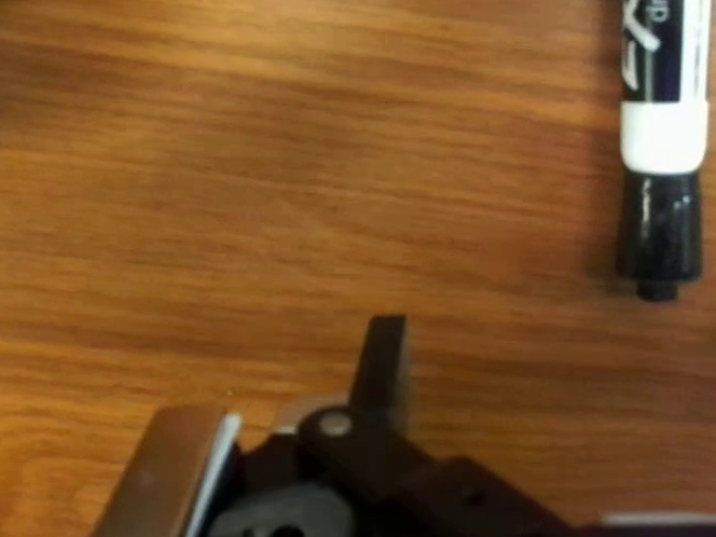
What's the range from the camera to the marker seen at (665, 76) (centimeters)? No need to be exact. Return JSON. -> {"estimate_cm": 15}
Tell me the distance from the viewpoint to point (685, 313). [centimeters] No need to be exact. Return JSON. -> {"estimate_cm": 18}
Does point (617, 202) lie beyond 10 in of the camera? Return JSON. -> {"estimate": false}
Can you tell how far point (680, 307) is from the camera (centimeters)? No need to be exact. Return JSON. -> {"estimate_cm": 18}
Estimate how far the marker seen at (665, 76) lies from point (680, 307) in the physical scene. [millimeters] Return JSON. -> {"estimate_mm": 57}
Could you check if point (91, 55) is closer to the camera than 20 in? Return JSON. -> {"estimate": true}
